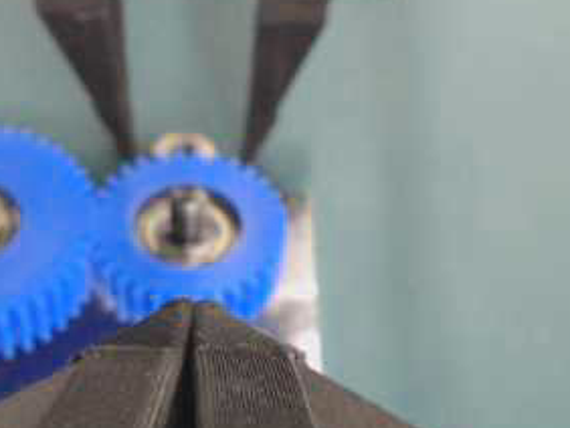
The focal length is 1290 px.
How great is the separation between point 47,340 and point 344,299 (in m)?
0.122

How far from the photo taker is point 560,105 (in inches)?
21.62

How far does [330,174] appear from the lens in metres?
0.515

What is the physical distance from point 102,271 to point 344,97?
0.585ft

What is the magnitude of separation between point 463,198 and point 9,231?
0.632 feet

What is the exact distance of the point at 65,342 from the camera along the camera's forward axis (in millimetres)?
418

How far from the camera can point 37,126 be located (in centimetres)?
52.2

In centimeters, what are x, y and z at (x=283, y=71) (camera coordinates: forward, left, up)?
(44.5, 0.0, 4.9)

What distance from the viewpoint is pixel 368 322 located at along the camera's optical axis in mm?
470

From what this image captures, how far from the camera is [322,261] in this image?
48.7cm

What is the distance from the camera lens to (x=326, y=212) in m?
0.502

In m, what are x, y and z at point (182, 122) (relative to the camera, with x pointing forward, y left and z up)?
(0.529, 0.042, 0.038)

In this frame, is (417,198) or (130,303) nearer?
(130,303)

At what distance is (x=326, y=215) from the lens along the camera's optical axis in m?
0.501

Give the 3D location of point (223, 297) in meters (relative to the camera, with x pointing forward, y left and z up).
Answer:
(0.393, 0.019, -0.026)

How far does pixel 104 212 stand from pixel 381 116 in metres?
0.167

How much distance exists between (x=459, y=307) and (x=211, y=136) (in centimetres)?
12.5

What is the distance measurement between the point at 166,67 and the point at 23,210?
159 millimetres

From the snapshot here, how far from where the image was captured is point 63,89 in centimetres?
53.7

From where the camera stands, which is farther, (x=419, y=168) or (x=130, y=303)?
(x=419, y=168)
